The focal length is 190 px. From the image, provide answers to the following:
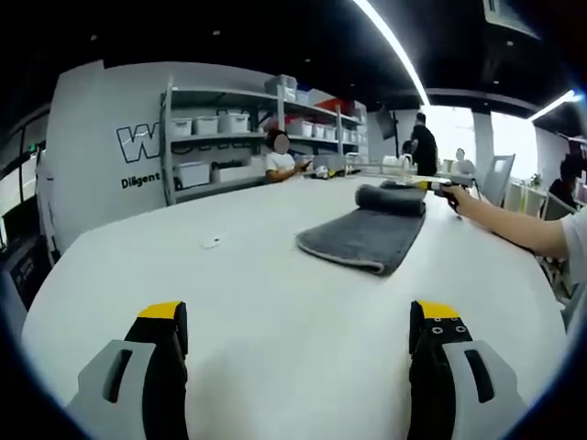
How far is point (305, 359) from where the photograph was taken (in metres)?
0.12

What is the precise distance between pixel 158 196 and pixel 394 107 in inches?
261.61

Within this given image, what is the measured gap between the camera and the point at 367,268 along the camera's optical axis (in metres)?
0.23

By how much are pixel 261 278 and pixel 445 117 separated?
7135 mm

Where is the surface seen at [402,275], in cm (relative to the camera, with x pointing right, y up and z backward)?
(13.0, -7.0, -20.8)

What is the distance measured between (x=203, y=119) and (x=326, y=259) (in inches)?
86.62

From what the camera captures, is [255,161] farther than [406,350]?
Yes

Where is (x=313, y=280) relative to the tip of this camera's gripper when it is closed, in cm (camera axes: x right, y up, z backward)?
(2.2, -2.1, -9.7)

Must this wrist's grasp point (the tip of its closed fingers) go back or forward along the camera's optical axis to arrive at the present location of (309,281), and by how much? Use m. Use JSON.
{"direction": "forward", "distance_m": 0.094}

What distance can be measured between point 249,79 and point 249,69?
0.21m

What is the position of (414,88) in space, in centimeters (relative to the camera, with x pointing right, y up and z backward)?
(316.5, 352.6, -363.7)

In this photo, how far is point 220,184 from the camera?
2148 mm

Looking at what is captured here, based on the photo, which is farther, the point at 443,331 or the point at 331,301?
the point at 331,301

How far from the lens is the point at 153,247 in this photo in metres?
0.32

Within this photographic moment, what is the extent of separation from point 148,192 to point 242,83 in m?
2.17

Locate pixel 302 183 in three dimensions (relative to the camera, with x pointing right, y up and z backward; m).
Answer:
(0.031, 0.207, -1.130)

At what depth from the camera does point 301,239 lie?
0.994 feet

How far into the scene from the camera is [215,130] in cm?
194.6

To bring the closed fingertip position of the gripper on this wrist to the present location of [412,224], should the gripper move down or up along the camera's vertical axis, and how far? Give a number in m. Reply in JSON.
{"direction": "up", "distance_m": 0.040}

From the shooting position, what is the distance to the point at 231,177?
7.457ft

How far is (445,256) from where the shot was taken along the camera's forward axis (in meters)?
0.23

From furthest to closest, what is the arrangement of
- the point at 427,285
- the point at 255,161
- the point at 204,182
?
the point at 255,161, the point at 204,182, the point at 427,285

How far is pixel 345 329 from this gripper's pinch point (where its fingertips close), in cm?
6.5

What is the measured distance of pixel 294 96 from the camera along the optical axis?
2560 millimetres

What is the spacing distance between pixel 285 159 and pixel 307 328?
215.8 cm

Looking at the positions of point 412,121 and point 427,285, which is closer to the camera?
point 427,285

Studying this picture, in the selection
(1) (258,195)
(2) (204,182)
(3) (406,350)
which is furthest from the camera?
(2) (204,182)
